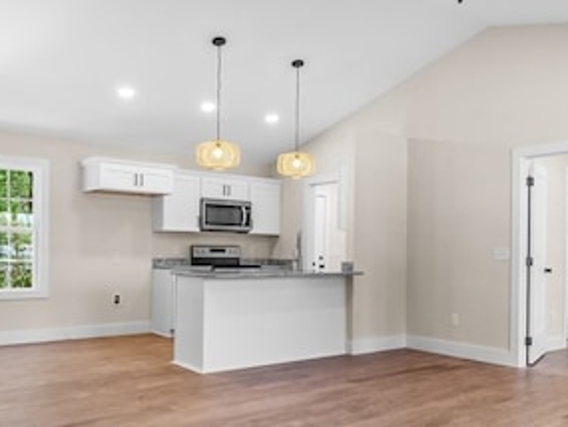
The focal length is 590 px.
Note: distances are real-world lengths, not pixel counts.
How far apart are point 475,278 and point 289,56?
2851mm

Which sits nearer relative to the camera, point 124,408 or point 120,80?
point 124,408

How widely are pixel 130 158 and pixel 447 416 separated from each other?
17.5 ft

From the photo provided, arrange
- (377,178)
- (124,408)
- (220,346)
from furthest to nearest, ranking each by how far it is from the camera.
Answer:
(377,178) → (220,346) → (124,408)

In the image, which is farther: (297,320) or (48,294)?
(48,294)

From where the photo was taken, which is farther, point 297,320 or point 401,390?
point 297,320

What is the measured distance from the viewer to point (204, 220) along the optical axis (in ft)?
25.7

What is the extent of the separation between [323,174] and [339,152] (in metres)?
0.35

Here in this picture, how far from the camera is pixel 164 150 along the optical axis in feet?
25.9

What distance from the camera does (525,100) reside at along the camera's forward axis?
537cm

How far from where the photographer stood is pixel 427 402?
410 cm

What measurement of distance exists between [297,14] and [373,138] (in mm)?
1689

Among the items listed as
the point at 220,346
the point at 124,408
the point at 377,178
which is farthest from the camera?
the point at 377,178

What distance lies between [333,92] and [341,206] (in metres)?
1.27

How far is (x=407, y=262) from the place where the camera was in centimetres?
650

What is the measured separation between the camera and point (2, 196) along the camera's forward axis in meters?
7.02

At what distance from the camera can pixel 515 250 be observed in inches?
211

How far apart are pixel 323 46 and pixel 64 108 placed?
2854 millimetres

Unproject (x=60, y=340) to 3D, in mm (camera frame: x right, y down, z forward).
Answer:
(-2579, 1506, 7091)

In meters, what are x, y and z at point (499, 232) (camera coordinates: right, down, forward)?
(2.10, 0.19, 5.54)

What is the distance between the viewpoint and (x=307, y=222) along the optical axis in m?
7.81

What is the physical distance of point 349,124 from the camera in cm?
725

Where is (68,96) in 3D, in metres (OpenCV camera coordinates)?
(-2.14, -1.15, 6.33)
